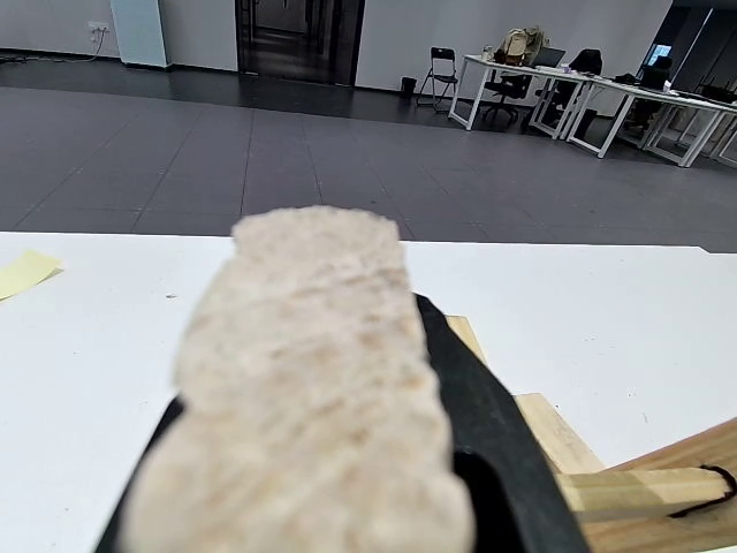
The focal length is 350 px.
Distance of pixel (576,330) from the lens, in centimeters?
around 35.8 centimeters
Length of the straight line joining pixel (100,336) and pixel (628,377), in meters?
around 0.453 meters
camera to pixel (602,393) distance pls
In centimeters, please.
around 30.2 centimeters
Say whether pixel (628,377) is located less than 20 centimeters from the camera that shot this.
nope
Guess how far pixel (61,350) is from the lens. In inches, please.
around 10.3 inches
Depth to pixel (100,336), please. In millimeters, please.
around 275 millimeters
